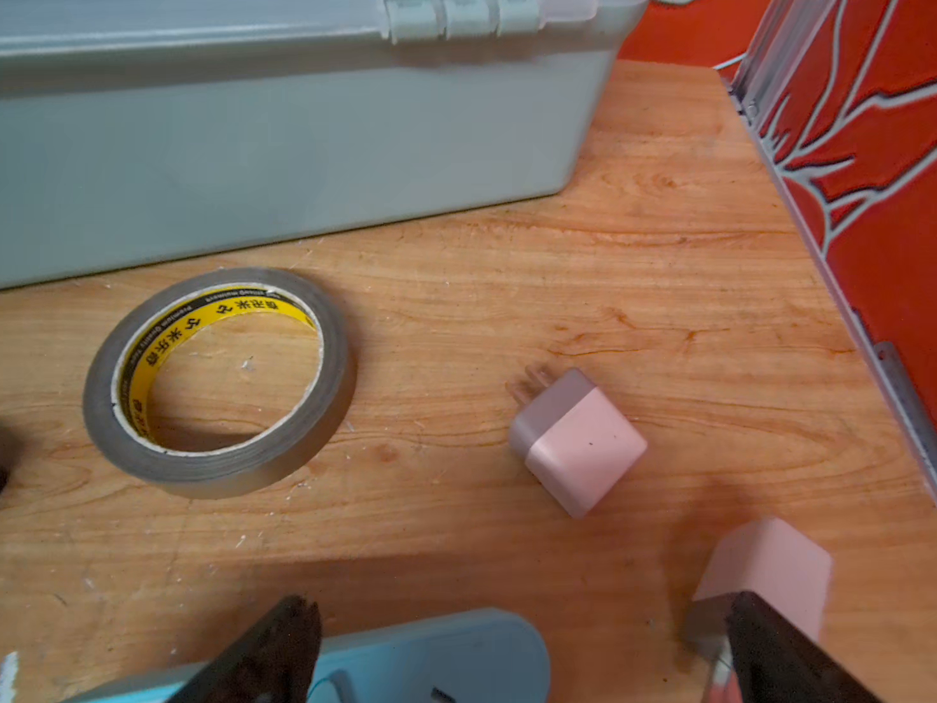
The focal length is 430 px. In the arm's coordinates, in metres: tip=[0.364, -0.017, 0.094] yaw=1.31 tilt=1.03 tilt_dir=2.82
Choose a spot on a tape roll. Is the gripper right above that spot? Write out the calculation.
Tape roll: at (219, 382)
Going straight down, the gripper lands at: (499, 637)
Gap right in the image: about -0.132 m
Gap up in the image: about 0.090 m
Image right, in the arm's axes = (cos(yaw), sin(yaw)) = (cos(1.31), sin(1.31)) = (0.258, 0.966)
Image up, in the arm's axes = (-sin(yaw), cos(yaw)) = (-0.966, 0.258)
Move = gap right * image right + gap up * image up = -0.132 * (0.258, 0.966) + 0.090 * (-0.966, 0.258) = (-0.121, -0.104) m
Target = tip + move = (0.364, -0.017) + (-0.121, -0.104) = (0.243, -0.121) m
Distance to move = sqrt((-0.121)^2 + (-0.104)^2) = 0.160 m
Lined up (within 0.02 m)? 0.160 >= 0.02, so no
